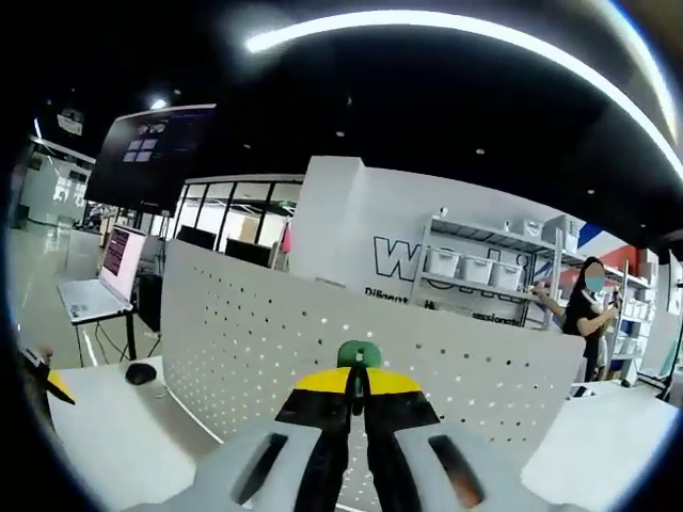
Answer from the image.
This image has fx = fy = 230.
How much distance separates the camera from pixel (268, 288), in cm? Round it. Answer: 26 cm
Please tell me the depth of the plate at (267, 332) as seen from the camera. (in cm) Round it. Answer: 26 cm
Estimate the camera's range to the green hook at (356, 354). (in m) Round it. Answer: 0.12 m
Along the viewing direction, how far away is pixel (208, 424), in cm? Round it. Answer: 29 cm
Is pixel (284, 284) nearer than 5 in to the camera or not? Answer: no
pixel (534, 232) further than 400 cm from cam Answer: no
